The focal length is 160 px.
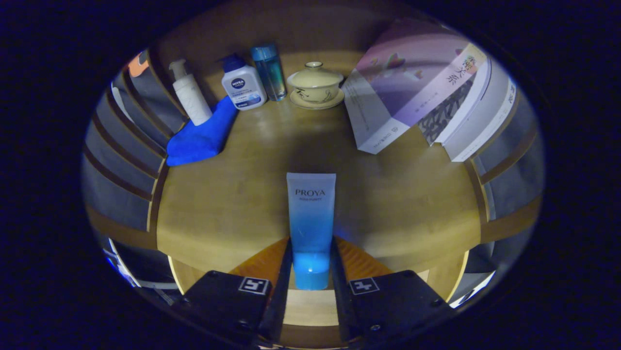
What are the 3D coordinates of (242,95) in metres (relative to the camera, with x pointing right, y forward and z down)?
(-0.122, 0.206, -0.158)

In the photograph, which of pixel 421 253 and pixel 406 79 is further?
pixel 421 253

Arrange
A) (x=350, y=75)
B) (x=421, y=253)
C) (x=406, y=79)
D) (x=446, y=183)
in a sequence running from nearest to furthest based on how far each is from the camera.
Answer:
(x=406, y=79) < (x=421, y=253) < (x=446, y=183) < (x=350, y=75)

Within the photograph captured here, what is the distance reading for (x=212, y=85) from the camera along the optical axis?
19.8 cm

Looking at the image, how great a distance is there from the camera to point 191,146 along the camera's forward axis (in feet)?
0.612

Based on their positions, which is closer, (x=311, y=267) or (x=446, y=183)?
(x=311, y=267)

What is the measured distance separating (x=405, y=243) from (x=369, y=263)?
7.7cm

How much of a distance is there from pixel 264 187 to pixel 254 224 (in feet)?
0.161

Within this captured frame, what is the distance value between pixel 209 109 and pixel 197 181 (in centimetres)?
16.9

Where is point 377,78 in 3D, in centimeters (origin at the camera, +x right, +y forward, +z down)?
(7.0, 13.1, -12.7)

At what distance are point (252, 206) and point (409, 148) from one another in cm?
21.4

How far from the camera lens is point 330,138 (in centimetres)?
19.7

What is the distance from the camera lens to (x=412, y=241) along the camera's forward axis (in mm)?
127

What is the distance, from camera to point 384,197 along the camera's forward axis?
15.4 centimetres

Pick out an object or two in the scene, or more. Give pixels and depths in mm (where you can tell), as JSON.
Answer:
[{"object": "clear blue bottle", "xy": [270, 72]}, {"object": "white pump bottle", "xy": [190, 97]}, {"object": "wooden countertop", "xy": [228, 194], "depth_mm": 170}, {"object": "pale blue cosmetic tube", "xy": [310, 219], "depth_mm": 114}, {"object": "lidded tea bowl", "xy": [315, 87], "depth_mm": 179}, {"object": "blue cloth", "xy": [201, 136], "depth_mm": 197}]

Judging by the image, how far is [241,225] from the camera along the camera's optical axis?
0.151 m

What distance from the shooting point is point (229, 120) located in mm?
222

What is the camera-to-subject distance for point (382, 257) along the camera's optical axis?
0.409 ft
